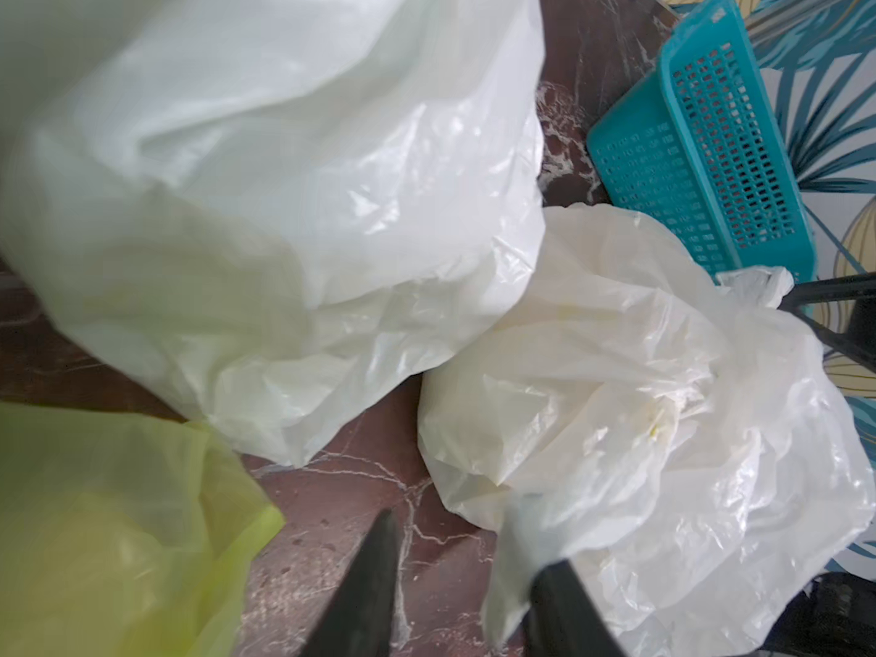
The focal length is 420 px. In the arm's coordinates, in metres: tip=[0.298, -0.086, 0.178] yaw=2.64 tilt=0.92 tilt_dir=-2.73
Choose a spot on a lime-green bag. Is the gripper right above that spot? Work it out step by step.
Lime-green bag: pixel (65, 535)
Going straight down, the gripper lands at: (286, 452)
Offset right in the image: about -0.071 m
Offset up in the image: about -0.007 m
Image right, in the arm's axes = (cos(yaw), sin(yaw)) = (cos(2.64), sin(2.64)) = (-0.877, 0.481)
Image up, in the arm's axes = (-sin(yaw), cos(yaw)) = (-0.481, -0.877)
Move = offset right * image right + offset up * image up = -0.071 * (-0.877, 0.481) + (-0.007) * (-0.481, -0.877) = (0.066, -0.028) m
New position = tip + move = (0.298, -0.086) + (0.066, -0.028) = (0.364, -0.114) m
Distance to move = sqrt(0.066^2 + (-0.028)^2) = 0.072 m
Lined up (within 0.02 m)? 0.072 >= 0.02, so no
